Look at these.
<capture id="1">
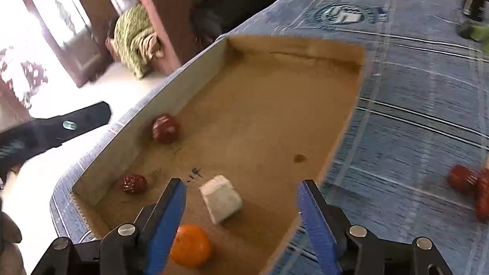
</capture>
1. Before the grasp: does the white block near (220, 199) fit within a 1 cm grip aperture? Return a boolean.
False
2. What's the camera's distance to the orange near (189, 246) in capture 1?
Around 14.5 cm.
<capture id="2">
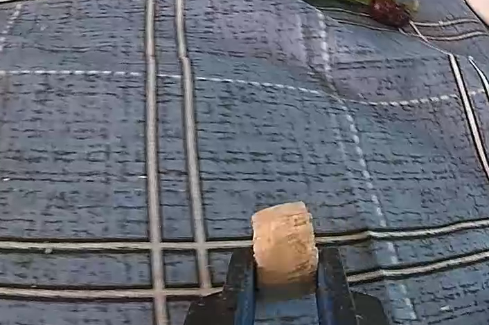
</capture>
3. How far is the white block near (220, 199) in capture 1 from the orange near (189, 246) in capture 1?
Around 4.0 cm.
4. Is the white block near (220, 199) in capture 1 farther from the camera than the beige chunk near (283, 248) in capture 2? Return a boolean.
True
